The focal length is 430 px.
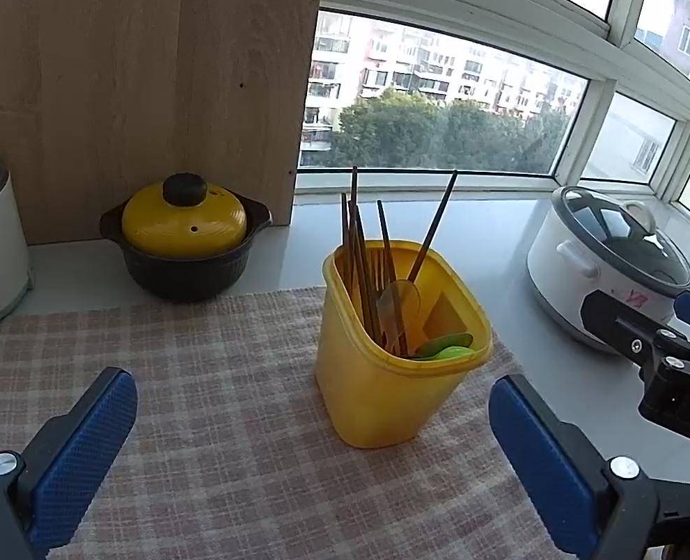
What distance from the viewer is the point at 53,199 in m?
0.455

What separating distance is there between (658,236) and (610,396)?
10.39 inches

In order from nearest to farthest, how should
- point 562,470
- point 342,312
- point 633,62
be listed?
point 562,470 < point 342,312 < point 633,62

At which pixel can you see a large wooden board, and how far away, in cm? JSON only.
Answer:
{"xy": [113, 78], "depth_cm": 40.8}

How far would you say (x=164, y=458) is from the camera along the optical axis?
1.055 feet

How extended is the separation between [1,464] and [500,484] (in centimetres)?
40.8

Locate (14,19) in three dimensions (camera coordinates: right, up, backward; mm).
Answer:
(-365, 288, -306)

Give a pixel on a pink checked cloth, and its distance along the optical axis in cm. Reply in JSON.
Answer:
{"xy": [238, 475], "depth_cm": 32.9}

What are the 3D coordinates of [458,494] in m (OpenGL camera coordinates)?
(0.108, -0.200, -0.354)

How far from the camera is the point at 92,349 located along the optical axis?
15.04 inches

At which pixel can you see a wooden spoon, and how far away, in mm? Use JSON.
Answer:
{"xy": [398, 301], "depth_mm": 379}

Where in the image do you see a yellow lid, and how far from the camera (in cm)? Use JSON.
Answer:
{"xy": [186, 245], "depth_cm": 41.7}

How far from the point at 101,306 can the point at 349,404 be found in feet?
0.981

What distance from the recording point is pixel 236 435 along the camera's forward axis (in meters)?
0.358

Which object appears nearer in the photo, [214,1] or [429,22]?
[214,1]

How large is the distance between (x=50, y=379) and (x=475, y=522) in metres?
0.422

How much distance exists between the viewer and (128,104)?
0.434 metres

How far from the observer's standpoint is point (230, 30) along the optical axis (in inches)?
17.14

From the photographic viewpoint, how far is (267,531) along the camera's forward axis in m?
0.297

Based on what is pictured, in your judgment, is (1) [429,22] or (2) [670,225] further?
(2) [670,225]

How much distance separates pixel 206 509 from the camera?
29.8 cm
